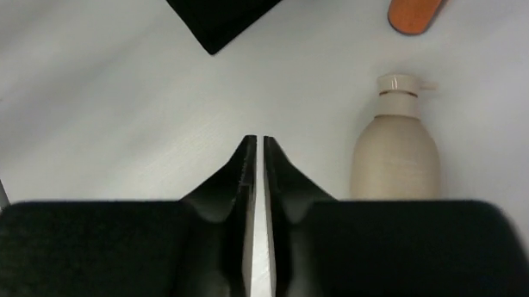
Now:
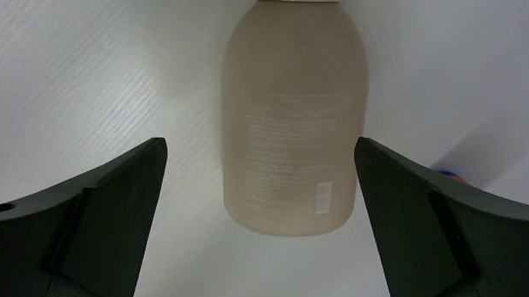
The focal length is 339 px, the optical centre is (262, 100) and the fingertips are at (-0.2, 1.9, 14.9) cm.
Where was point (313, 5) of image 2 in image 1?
[403, 118]
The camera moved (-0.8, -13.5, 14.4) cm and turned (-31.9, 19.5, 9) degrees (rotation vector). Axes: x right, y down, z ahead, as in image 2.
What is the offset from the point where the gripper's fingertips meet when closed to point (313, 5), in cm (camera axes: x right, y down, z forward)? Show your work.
Match in image 1: (403, 118)
Lens distortion: small
Without the rotation = (403, 118) rotated by (31.9, -19.5, -9) degrees = (274, -97)
Disparity in y = -97 − 5 = -102 px
Pixels from centre = -97 − 100 = -197 px
Depth = (focal length × move down − pixels from centre × move ahead) ÷ disparity = (339 × (-13.5) − (-197) × 14.4) ÷ (-102) = (-4576.5 − (-2836.8)) ÷ (-102) = -1739.7 ÷ (-102) = 17.1 cm
Right of the camera = (x − centre x) × depth ÷ focal length = (313 − 262) × 17.1 ÷ 339 = 2.6 cm
Down from the camera = (y − centre y) × depth ÷ focal length = (5 − 100) × 17.1 ÷ 339 = -4.8 cm
Offset = (right, down, depth) − fingertips = (2.6, -4.8, 17.1) − (-0.2, 1.9, 14.9) = (2.8, -6.7, 2.2) cm
Between the fingers? no
